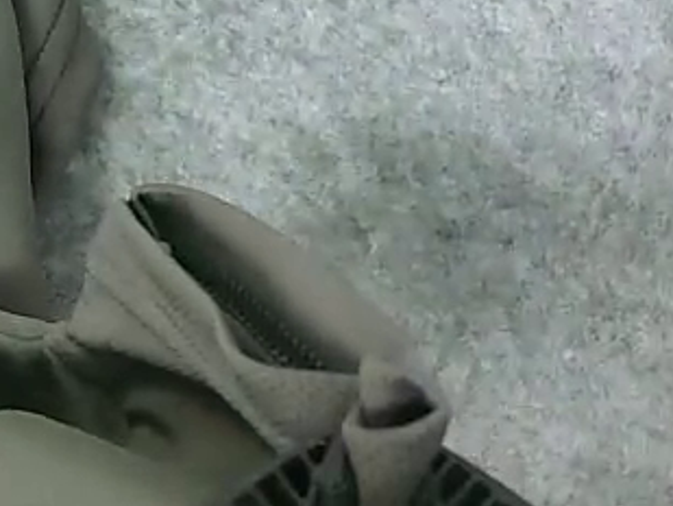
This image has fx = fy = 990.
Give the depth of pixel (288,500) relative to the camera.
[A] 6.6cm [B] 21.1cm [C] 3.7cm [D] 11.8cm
D
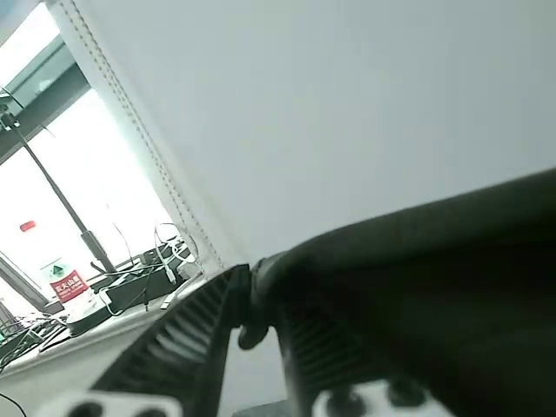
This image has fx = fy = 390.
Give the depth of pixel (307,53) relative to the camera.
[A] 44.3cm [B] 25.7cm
A
